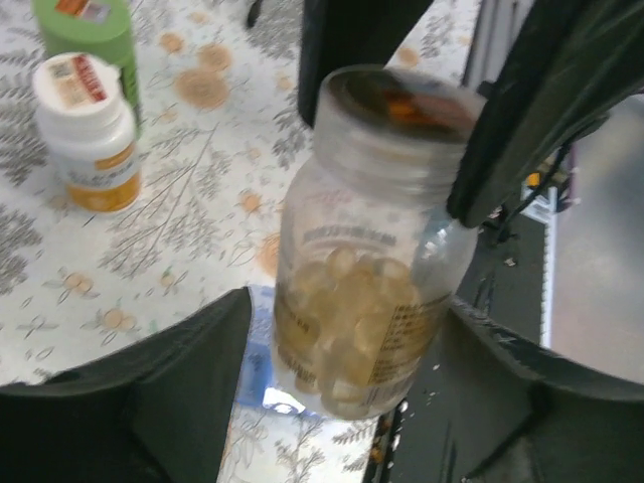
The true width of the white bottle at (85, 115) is 4.8 cm.
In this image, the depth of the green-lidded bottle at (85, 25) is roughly 24.2 cm.
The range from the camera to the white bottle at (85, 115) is 22.1 cm.
